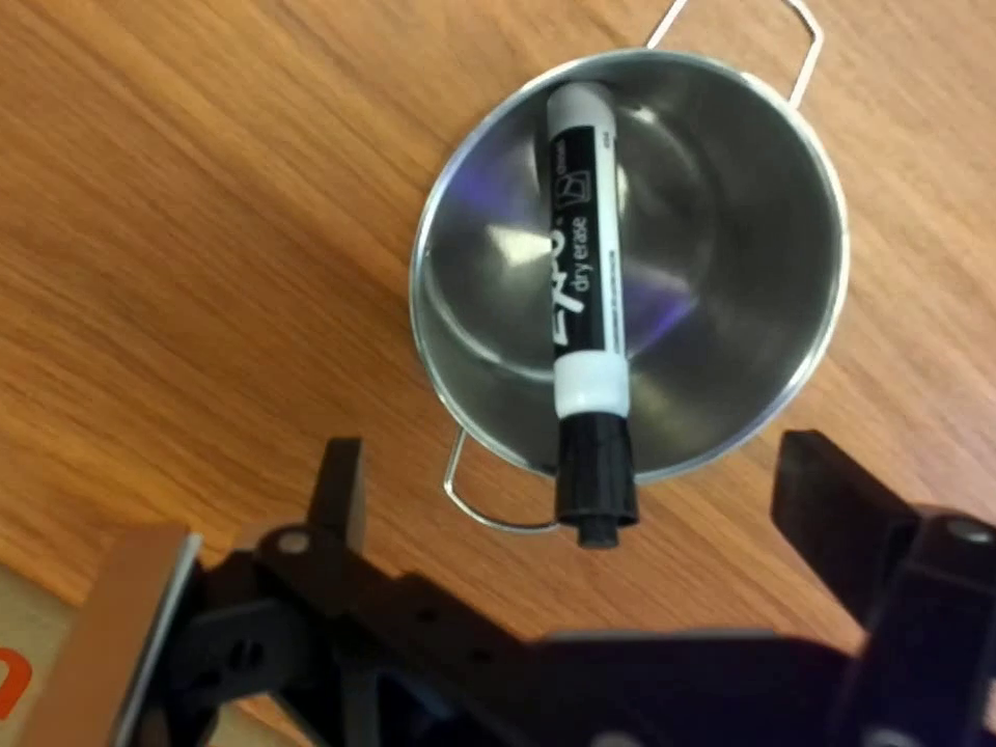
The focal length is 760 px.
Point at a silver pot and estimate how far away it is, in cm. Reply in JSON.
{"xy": [734, 205], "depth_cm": 21.0}
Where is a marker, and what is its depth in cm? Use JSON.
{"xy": [590, 371], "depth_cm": 17.6}
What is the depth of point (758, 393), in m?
0.180
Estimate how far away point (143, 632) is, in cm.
9.0
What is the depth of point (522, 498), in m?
0.265
